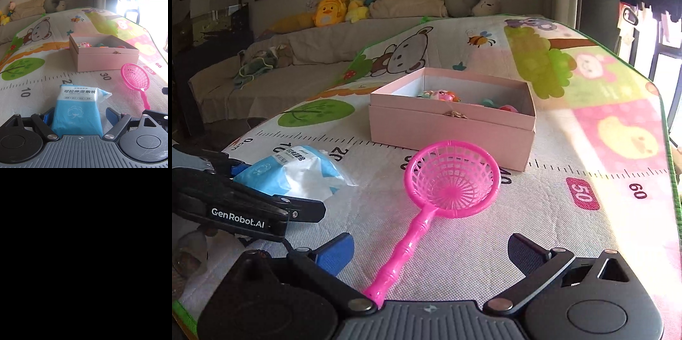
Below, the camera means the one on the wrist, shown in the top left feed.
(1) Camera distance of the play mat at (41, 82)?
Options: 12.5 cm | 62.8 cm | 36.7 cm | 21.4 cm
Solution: 21.4 cm
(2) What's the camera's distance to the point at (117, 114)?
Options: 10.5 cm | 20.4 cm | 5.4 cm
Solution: 10.5 cm
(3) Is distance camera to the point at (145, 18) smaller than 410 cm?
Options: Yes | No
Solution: Yes
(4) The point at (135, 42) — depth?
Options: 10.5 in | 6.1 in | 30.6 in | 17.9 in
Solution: 17.9 in
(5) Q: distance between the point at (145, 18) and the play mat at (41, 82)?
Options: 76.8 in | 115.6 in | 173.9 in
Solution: 115.6 in
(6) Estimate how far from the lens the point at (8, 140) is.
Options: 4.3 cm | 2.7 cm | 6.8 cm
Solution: 4.3 cm
